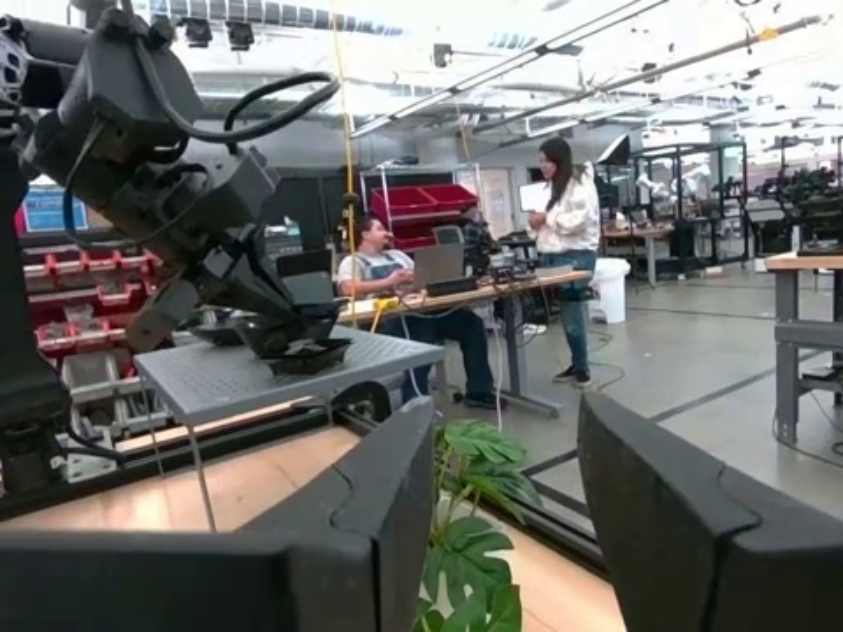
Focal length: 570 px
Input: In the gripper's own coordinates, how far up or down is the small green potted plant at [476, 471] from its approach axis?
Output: down by 0.163 m
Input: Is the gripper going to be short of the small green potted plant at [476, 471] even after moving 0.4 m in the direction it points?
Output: no
